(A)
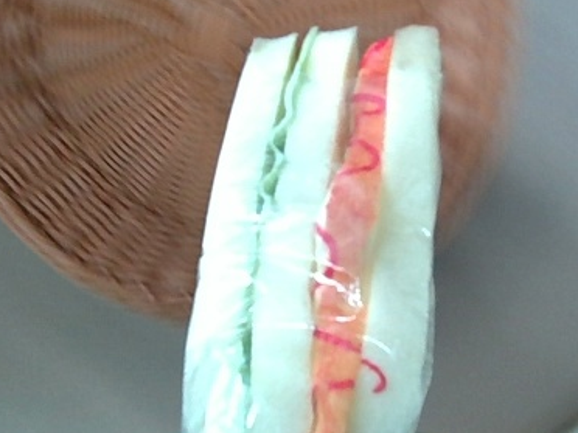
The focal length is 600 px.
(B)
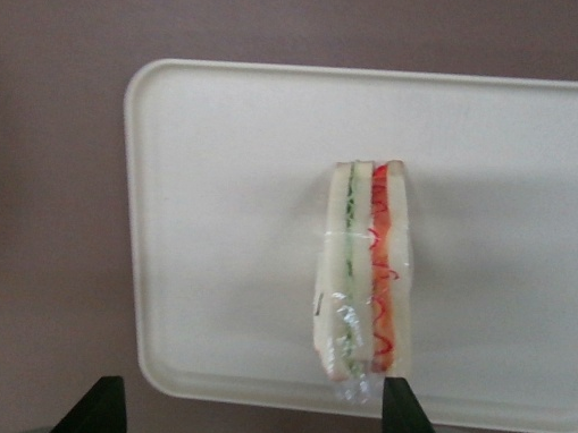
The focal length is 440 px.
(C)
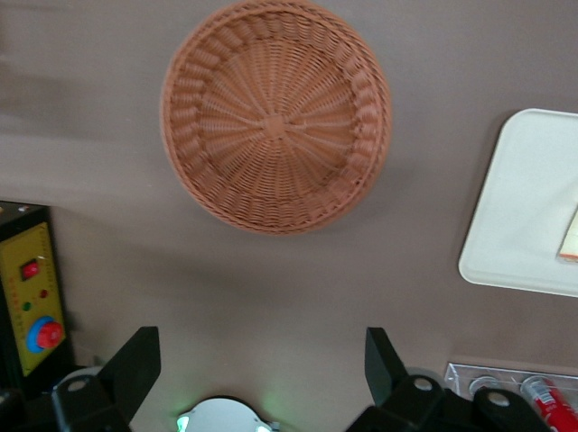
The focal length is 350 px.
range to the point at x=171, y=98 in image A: 0.344m.
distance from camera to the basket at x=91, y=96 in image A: 0.354m.
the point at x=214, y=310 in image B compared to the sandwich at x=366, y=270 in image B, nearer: The sandwich at x=366, y=270 in image B.
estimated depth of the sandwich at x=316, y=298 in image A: 0.110m.
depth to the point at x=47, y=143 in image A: 0.359m.
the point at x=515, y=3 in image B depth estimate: 0.279m.
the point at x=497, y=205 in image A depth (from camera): 0.320m.
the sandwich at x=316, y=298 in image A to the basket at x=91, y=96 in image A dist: 0.283m.
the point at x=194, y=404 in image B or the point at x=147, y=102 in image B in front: The point at x=147, y=102 in image B.
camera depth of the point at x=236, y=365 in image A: 0.109m.
